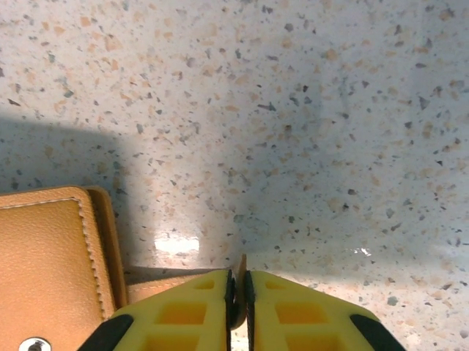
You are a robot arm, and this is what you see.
- If the card holder at pixel (50, 263) slid sideways at a constant speed, which way, left or right, would get it out of the photo sooner?
- left
- Splitting the photo down the middle, which half would be wrong to throw away if the part of the card holder at pixel (50, 263) is needed, left or right?
- left
